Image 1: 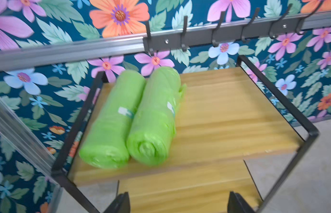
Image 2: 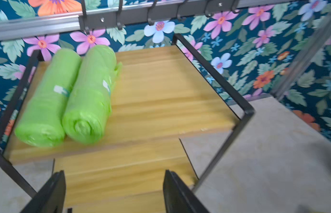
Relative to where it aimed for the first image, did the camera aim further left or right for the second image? Right
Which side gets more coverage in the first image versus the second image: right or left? Left
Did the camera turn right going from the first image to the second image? Yes
